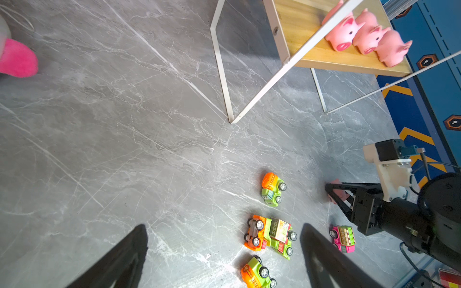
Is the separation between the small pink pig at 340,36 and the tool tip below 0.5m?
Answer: Yes
